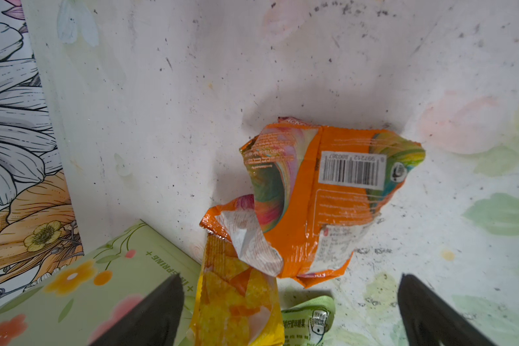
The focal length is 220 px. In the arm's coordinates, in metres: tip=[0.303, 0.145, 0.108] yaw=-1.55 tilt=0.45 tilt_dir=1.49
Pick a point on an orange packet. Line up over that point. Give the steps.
Orange packet: at (322, 198)
Going straight down, the gripper lands at: (316, 232)
Gap right in the image ≈ 0.000 m
Gap up in the image ≈ 0.016 m
Image right, in the arm's axes = (cos(yaw), sin(yaw)) = (cos(-1.55), sin(-1.55)) = (0.021, -1.000)
Image up, in the arm's axes = (-sin(yaw), cos(yaw)) = (1.000, 0.021)
Move = gap right × image right + gap up × image up = 0.000 × (0.021, -1.000) + 0.016 × (1.000, 0.021) = (0.016, 0.000) m
Target = tip + move = (0.303, 0.145) + (0.016, 0.000) = (0.319, 0.145) m
Length of the move = √(0.016² + 0.000²) = 0.016 m
Lined up before the move (within 0.02 m)? 0.016 < 0.02, so yes
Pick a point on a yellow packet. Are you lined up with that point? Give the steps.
Yellow packet: at (234, 297)
Going straight down, the gripper lands at: (316, 232)
Gap right in the image ≈ -0.061 m
Gap up in the image ≈ -0.076 m
Image right, in the arm's axes = (cos(yaw), sin(yaw)) = (cos(-1.55), sin(-1.55)) = (0.021, -1.000)
Image up, in the arm's axes = (-sin(yaw), cos(yaw)) = (1.000, 0.021)
Move = gap right × image right + gap up × image up = -0.061 × (0.021, -1.000) + (-0.076) × (1.000, 0.021) = (-0.077, 0.059) m
Target = tip + move = (0.303, 0.145) + (-0.077, 0.059) = (0.226, 0.204) m
Length of the move = √((-0.077)² + 0.059²) = 0.097 m
Lined up (within 0.02 m)? 0.097 ≥ 0.02, so no
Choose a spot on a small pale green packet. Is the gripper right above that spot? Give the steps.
Small pale green packet: at (309, 321)
Going straight down, the gripper lands at: (316, 232)
Gap right in the image ≈ -0.012 m
Gap up in the image ≈ -0.137 m
Image right, in the arm's axes = (cos(yaw), sin(yaw)) = (cos(-1.55), sin(-1.55)) = (0.021, -1.000)
Image up, in the arm's axes = (-sin(yaw), cos(yaw)) = (1.000, 0.021)
Move = gap right × image right + gap up × image up = -0.012 × (0.021, -1.000) + (-0.137) × (1.000, 0.021) = (-0.137, 0.009) m
Target = tip + move = (0.303, 0.145) + (-0.137, 0.009) = (0.166, 0.154) m
Length of the move = √((-0.137)² + 0.009²) = 0.137 m
Lined up (within 0.02 m)? 0.137 ≥ 0.02, so no
